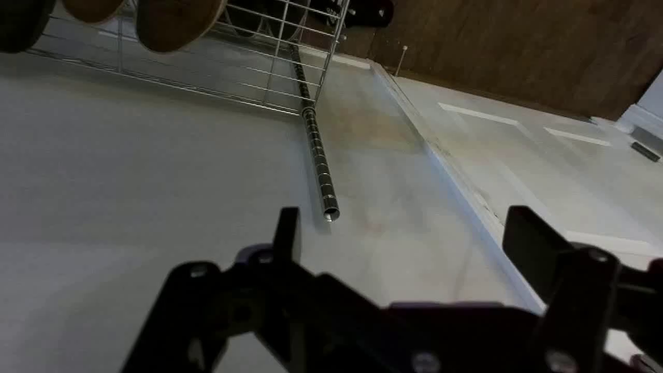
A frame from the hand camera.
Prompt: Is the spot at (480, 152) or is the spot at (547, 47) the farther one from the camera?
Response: The spot at (547, 47).

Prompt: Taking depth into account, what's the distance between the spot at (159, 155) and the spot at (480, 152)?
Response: 73 cm.

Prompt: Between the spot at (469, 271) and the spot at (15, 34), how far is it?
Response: 73 cm.

